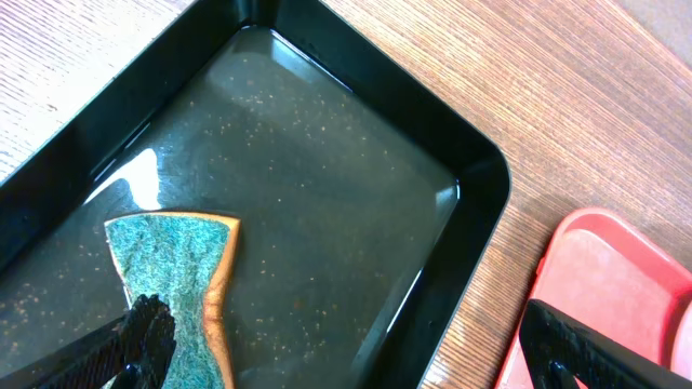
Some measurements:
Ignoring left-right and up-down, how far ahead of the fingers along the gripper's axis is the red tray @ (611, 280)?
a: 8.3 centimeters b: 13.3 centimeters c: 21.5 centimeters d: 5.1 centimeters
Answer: b
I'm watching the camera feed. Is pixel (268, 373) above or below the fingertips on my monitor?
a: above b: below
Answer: b
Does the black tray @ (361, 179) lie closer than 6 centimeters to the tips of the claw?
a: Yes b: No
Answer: b
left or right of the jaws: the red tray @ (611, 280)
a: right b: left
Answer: a
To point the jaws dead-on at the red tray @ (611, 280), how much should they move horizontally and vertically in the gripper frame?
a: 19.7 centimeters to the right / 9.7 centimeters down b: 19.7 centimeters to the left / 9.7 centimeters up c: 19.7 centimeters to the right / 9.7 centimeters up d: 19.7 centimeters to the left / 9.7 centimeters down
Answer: a
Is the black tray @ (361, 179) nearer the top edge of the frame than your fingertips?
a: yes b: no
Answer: a
